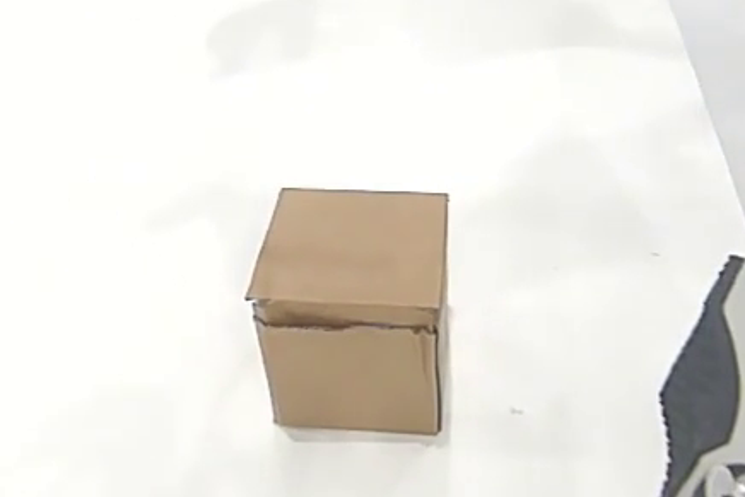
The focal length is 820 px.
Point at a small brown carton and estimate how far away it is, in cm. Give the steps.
Pixel: (349, 275)
Endpoints: (342, 429), (349, 191)
Size in pixels = √((349 - 342)² + (429 - 191)²) = 238 px
Actual size ≈ 11.0 cm
Distance = focal length × actual size / size in pixels = 820 × 11.0 / 238 = 37.9 cm
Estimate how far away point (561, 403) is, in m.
0.39
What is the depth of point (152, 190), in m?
0.54
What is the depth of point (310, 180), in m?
0.52
